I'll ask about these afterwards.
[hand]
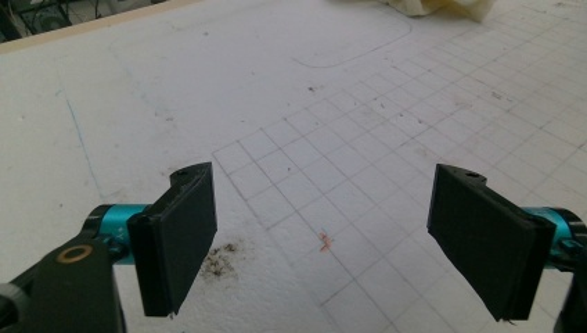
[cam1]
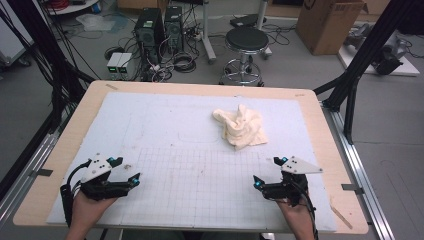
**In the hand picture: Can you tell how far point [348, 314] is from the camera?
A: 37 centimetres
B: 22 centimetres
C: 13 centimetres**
C: 13 centimetres

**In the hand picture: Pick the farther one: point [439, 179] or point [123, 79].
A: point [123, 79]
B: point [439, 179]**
A: point [123, 79]

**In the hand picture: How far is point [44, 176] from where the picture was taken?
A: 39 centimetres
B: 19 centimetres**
B: 19 centimetres

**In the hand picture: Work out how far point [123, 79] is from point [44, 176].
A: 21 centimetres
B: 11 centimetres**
B: 11 centimetres

